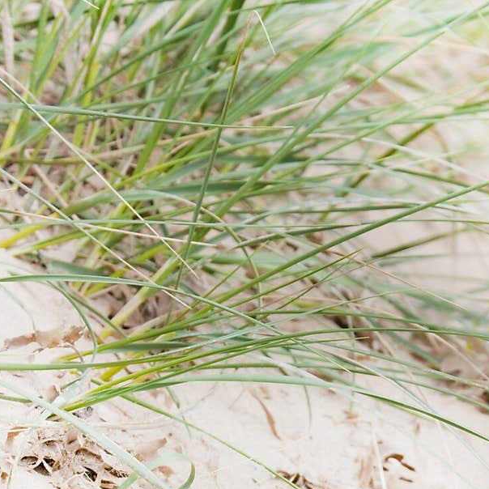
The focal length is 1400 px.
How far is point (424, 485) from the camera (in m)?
0.756
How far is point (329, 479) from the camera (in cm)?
72.8
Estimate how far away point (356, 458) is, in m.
0.750
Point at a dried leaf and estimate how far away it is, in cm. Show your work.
Pixel: (47, 338)
Edges: (4, 343), (85, 330)
Size in pixels = sqrt((85 - 4)^2 + (343 - 330)^2) = 82 px
Actual size: about 4.1 cm
Depth = focal length * actual size / size in pixels = 1400 * 4.1 / 82 = 70.0 cm
